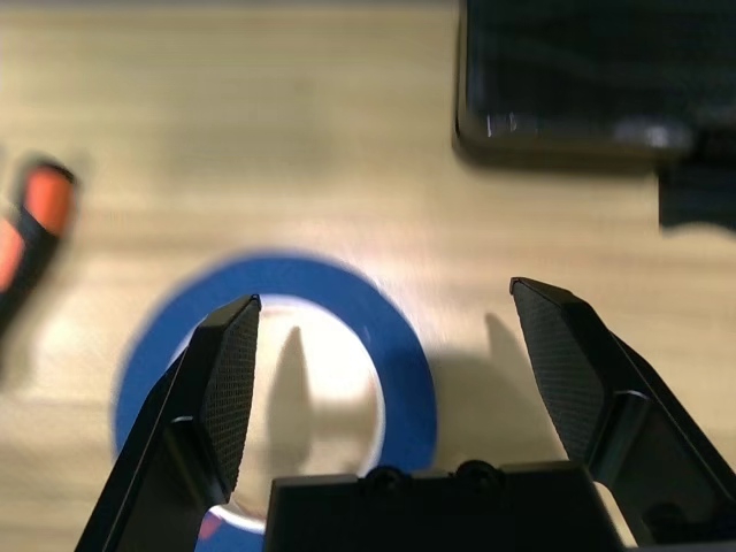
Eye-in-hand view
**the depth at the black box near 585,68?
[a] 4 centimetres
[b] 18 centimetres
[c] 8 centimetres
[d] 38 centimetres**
b

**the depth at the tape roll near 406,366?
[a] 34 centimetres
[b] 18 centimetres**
b

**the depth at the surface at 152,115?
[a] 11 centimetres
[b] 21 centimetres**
b

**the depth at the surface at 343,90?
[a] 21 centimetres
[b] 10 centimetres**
a

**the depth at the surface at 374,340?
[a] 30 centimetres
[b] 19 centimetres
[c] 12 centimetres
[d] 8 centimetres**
b

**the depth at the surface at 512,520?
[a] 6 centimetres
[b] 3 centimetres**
a

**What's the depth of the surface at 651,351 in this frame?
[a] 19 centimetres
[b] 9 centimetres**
a

